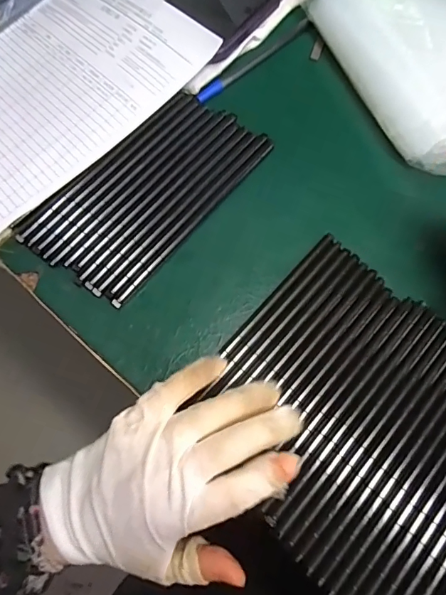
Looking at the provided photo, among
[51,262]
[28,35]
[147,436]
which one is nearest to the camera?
[147,436]

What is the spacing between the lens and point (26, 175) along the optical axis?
0.34 m

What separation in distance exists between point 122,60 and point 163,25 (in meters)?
0.05

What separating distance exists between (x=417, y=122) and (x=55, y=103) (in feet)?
0.94

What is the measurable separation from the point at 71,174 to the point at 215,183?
0.11m

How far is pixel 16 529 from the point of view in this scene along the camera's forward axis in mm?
253

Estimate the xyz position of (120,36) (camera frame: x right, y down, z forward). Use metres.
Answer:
(-0.087, -0.221, 0.380)

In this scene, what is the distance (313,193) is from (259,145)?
0.06 meters

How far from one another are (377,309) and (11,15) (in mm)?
413

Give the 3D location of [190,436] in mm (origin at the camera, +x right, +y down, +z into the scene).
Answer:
(-17, 76, 241)

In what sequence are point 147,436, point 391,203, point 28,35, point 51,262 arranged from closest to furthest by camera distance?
point 147,436
point 51,262
point 391,203
point 28,35

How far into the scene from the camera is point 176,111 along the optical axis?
0.36 metres

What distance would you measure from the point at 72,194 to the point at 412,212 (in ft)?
0.86

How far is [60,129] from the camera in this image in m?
0.35

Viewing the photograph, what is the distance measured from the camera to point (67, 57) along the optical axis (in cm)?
38.3

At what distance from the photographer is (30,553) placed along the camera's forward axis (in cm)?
25.1

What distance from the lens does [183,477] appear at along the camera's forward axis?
23.3 centimetres

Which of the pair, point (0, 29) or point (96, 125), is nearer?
point (96, 125)

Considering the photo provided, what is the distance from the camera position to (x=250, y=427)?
0.24 meters

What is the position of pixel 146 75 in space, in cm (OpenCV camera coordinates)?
(-6.2, -17.9, 36.1)

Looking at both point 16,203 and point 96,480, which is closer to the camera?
point 96,480

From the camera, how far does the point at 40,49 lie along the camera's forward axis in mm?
394

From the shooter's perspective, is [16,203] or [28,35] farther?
[28,35]
